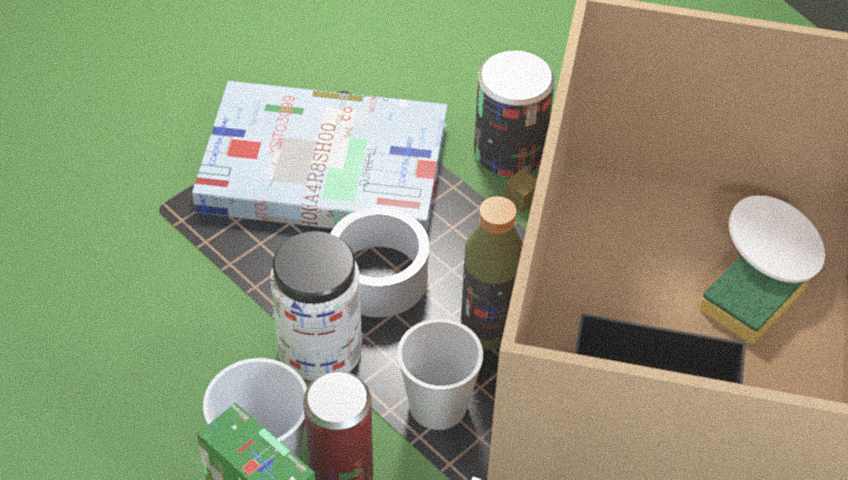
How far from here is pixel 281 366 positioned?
1157 millimetres

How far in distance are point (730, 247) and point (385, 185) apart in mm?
338

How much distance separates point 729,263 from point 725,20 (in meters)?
0.241

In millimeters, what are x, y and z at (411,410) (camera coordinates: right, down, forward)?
(-11, 149, 1228)

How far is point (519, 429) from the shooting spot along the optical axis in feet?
3.567

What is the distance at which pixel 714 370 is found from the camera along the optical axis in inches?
49.44

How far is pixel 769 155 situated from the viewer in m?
1.353

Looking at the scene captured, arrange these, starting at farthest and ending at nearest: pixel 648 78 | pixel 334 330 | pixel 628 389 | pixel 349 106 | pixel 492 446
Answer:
pixel 349 106
pixel 648 78
pixel 334 330
pixel 492 446
pixel 628 389

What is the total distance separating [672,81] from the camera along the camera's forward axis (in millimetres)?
1308

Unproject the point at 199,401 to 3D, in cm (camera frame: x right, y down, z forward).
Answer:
(-19.8, 14.3, 124.3)

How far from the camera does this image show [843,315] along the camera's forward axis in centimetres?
130.8

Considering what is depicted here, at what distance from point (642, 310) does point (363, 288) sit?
26.1cm

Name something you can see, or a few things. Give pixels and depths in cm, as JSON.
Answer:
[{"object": "block", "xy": [521, 190], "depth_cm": 137.3}]

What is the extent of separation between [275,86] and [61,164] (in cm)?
23.0

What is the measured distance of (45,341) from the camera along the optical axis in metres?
1.282

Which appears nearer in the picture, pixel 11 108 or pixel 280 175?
pixel 280 175

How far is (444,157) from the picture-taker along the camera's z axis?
1.433m

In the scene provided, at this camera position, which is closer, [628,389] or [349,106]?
[628,389]
